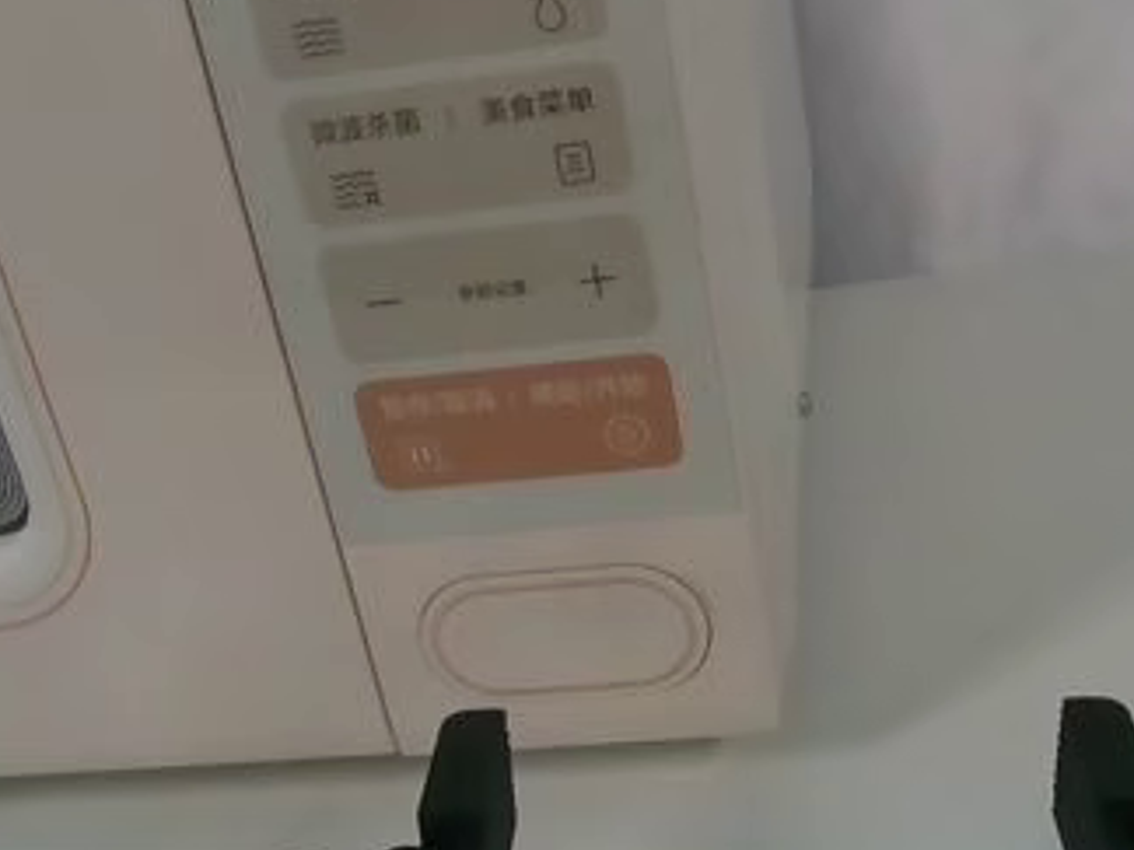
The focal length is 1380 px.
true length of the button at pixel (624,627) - 5.6 cm
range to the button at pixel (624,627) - 26.5 cm
